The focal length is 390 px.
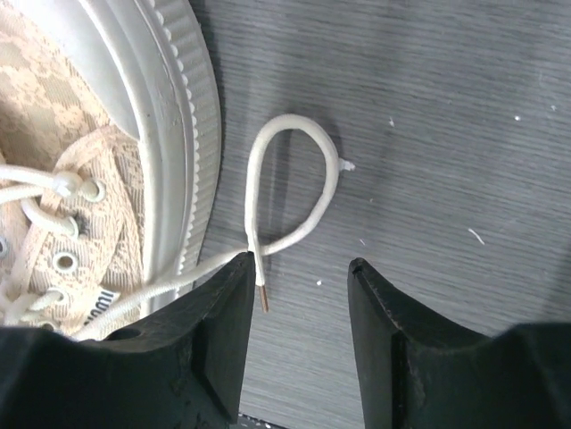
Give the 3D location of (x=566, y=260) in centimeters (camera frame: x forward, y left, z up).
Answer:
(15.3, -11.7, -1.9)

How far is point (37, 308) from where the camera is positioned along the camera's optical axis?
15.1 centimetres

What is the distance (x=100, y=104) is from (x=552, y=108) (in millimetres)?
151

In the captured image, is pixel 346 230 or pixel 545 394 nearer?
pixel 545 394

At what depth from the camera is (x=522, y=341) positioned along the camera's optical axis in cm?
3.4

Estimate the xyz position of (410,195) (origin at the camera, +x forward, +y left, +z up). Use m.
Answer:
(0.158, -0.052, 0.008)

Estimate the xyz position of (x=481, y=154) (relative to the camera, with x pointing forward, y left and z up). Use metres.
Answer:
(0.143, -0.075, 0.023)

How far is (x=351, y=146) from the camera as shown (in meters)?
0.16

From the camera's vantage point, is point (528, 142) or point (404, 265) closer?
point (528, 142)

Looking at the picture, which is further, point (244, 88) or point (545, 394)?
point (244, 88)

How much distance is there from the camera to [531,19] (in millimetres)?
120

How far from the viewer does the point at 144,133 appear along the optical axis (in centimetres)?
12.9

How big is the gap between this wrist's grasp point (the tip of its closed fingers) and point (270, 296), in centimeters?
6.2

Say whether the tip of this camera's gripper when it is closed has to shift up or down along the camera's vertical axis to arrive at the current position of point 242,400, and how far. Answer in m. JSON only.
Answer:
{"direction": "down", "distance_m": 0.103}

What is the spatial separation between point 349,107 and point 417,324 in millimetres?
95

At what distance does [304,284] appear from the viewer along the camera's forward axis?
0.20 metres

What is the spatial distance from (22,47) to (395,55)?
0.401 ft

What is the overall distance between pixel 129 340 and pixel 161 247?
8.8 cm

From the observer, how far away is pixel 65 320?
0.515 ft

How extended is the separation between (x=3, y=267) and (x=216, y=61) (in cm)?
11.5

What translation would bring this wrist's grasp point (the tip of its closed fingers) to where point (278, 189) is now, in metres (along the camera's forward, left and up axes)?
(0.025, 0.008, 0.031)

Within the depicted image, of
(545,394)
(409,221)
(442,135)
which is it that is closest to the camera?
(545,394)

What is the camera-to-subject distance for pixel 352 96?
0.481 ft

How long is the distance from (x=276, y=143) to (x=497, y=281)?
0.378 feet

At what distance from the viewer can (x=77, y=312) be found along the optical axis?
0.16 meters

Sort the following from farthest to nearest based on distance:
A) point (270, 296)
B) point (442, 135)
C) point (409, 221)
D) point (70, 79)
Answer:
point (270, 296) → point (409, 221) → point (442, 135) → point (70, 79)

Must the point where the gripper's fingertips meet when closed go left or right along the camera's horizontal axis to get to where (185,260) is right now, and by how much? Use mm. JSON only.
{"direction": "left", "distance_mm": 50}
